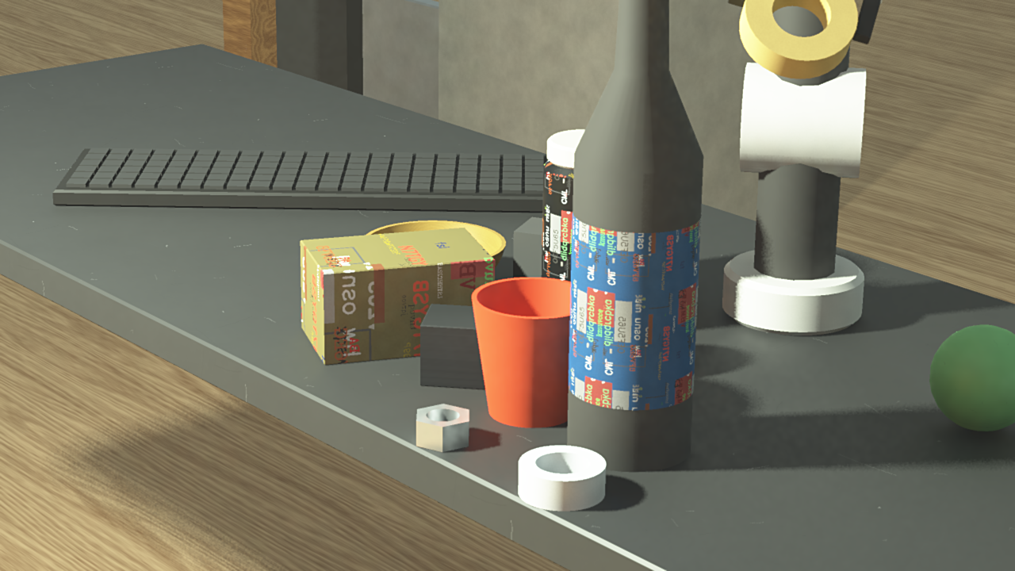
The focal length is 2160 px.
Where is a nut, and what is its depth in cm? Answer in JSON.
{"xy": [442, 427], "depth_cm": 131.1}
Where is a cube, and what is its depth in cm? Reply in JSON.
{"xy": [450, 348], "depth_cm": 140.8}
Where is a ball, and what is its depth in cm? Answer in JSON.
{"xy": [976, 377], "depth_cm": 132.3}
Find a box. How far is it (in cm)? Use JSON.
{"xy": [384, 289], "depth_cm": 144.7}
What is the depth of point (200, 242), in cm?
170.1
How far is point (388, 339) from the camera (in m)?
1.459
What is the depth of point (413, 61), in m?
4.583
